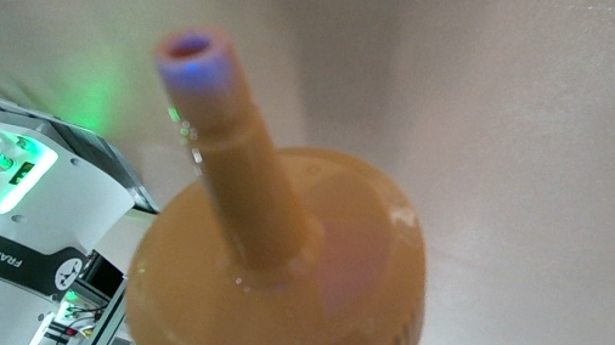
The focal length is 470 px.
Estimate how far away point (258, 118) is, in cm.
7.3
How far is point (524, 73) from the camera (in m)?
0.239
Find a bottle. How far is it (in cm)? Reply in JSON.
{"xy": [275, 290], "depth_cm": 8.2}
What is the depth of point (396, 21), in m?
0.236
